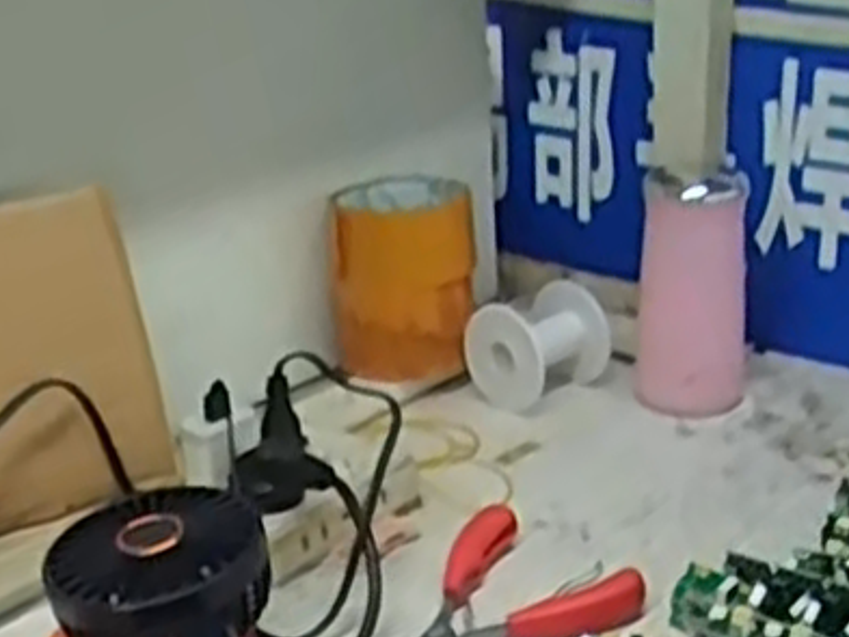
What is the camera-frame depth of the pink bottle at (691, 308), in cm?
81.2
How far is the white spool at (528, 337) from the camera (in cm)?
83.3
